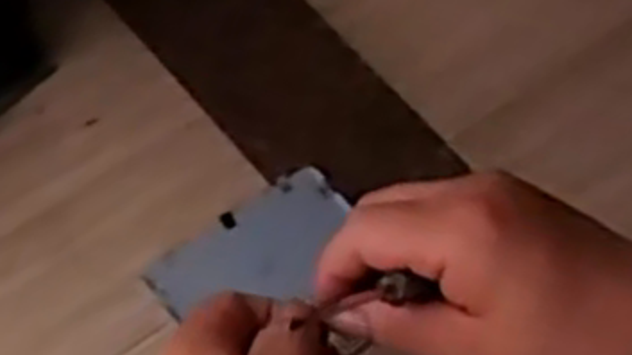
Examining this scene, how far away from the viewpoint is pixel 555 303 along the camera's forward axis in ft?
1.399

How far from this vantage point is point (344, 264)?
454mm

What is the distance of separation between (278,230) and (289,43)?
0.627 ft

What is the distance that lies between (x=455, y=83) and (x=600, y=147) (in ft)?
0.477

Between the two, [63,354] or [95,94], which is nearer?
[63,354]

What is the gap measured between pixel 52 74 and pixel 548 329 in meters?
0.761

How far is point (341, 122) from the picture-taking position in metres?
1.099

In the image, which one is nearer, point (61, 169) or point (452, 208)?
point (452, 208)

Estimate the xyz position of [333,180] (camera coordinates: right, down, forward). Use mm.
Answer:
(15, 2, 1088)

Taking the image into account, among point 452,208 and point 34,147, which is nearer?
point 452,208

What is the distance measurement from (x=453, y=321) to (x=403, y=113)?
675 millimetres

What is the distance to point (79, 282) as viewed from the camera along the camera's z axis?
3.318 ft

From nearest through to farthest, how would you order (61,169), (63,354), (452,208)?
1. (452,208)
2. (63,354)
3. (61,169)

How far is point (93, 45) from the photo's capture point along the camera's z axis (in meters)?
1.138

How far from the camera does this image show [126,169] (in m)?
1.074

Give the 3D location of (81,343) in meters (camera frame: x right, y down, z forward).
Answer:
(-0.180, 0.127, 0.971)

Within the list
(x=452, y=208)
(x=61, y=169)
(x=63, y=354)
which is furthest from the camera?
(x=61, y=169)

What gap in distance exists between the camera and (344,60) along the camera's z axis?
115.5 cm

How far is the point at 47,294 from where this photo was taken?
1001 millimetres

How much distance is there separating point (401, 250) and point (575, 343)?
0.065 meters

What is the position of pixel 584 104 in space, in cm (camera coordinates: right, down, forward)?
(24.9, -6.7, 120.2)

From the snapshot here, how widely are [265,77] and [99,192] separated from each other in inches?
7.12

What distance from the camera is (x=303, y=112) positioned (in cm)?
110.4
